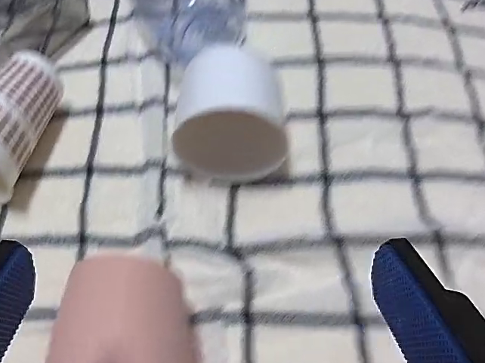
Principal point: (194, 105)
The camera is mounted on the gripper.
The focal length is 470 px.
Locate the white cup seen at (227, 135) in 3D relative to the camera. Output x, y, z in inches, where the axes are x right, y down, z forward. (0.5, 0.4, 10.2)
